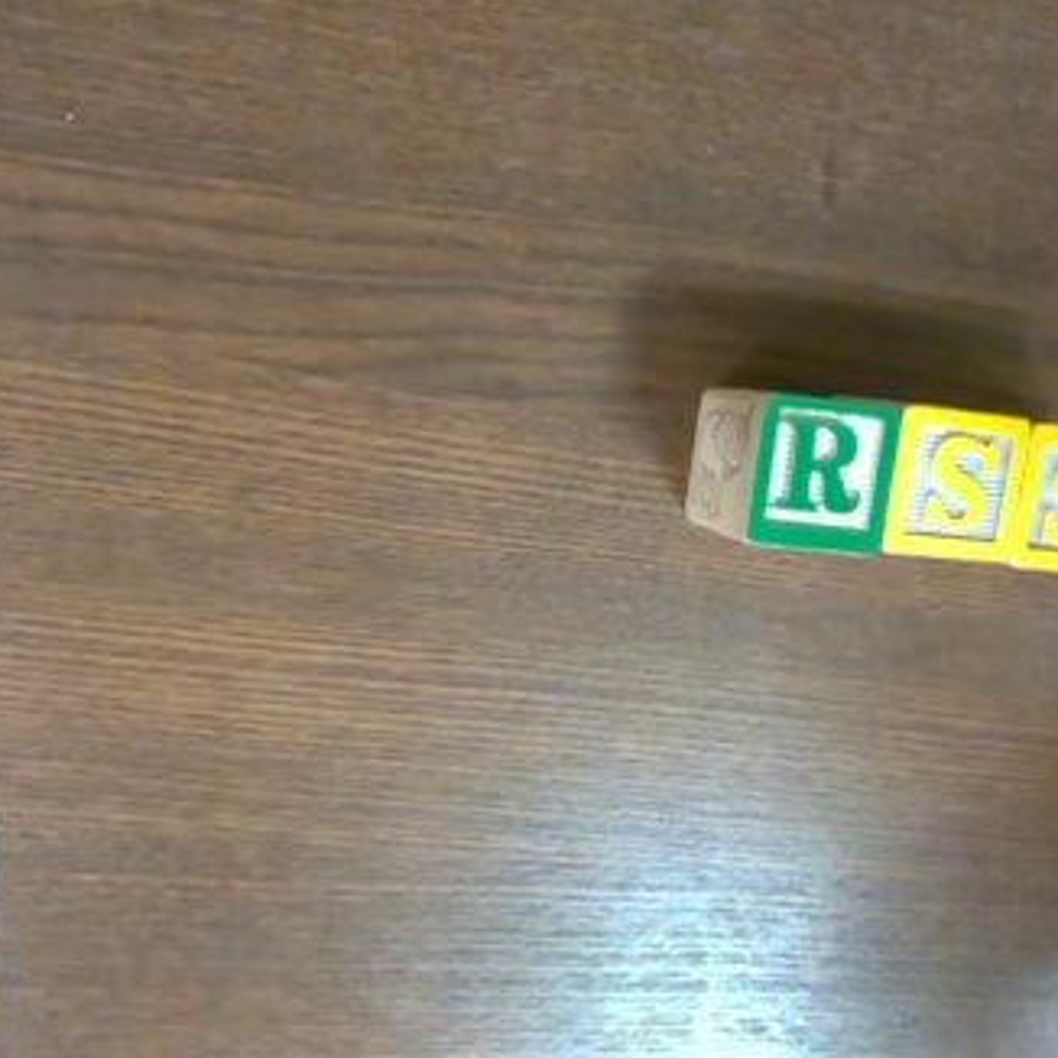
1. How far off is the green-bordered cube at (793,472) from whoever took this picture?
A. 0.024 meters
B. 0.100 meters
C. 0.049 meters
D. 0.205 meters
D.
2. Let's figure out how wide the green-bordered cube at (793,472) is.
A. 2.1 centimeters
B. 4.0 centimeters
B.
